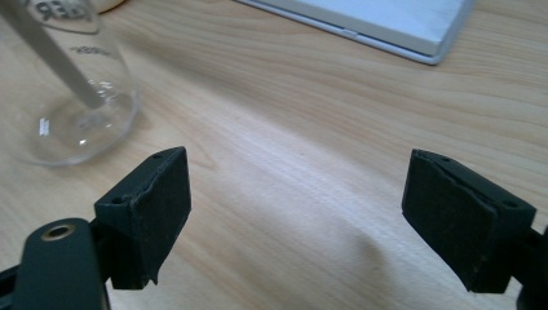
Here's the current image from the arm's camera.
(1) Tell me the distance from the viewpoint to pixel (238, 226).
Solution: 125 mm
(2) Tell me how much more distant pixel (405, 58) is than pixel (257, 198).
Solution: 48 mm
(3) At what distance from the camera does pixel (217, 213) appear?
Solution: 129 mm
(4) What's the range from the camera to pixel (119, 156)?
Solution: 150 mm
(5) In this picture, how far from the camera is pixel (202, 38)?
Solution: 205 mm
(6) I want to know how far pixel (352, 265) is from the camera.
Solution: 113 mm
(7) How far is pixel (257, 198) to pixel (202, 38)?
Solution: 136 mm
